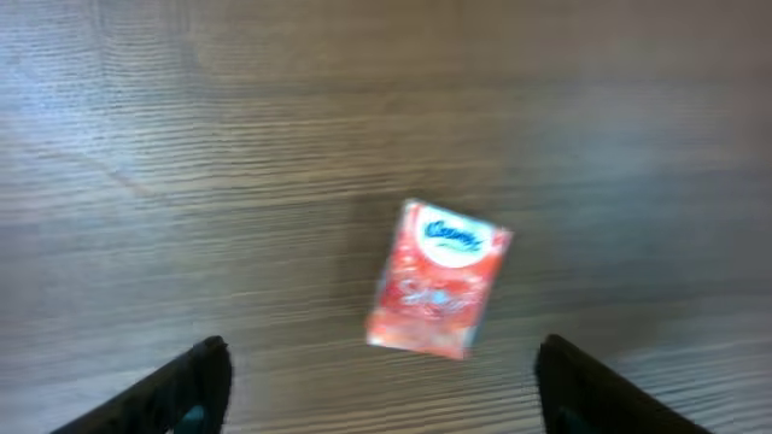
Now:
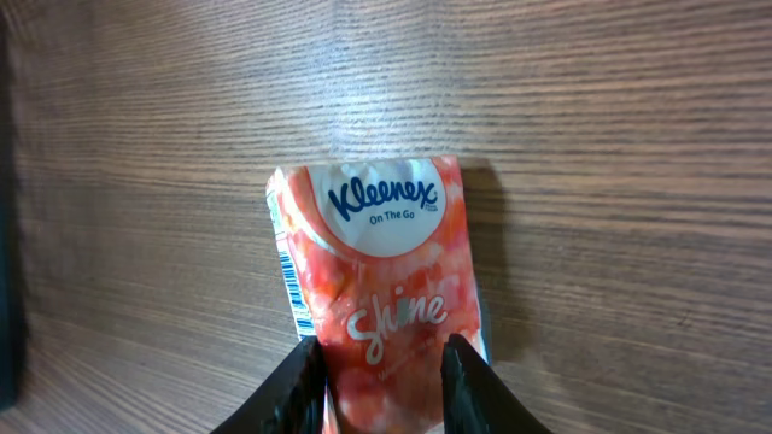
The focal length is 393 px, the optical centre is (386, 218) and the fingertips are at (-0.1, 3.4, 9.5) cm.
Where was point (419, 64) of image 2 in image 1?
[186, 106]
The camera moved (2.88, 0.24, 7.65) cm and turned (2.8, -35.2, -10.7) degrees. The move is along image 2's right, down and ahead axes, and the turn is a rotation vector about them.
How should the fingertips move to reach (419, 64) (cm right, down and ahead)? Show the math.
In image 1: (186, 106)
Lens distortion: small
With the camera's turn undone = (186, 106) rotated by (-2.8, 35.2, 10.7) degrees = (462, 126)
Disparity in y = 126 - 64 = 62 px
Pixels from centre = 126 - 218 = -92 px
Depth = (focal length × move down - pixels from centre × move ahead) / disparity = (393 × 0.24 - (-92) × 7.65) / 62 = (94.32 - (-703.8)) / 62 = 798.12 / 62 = 12.9 cm
Right of the camera = (x - centre x) × depth / focal length = (419 - 386) × 12.9 / 393 = 1.1 cm
Down from the camera = (y - centre y) × depth / focal length = (64 - 218) × 12.9 / 393 = -5.1 cm
From the fingertips = (right, down, depth) - fingertips = (1.1, -5.1, 12.9) - (-0.1, 3.4, 9.5) = (1.2, -8.5, 3.4) cm
Would closing now pinch that exact spot? no
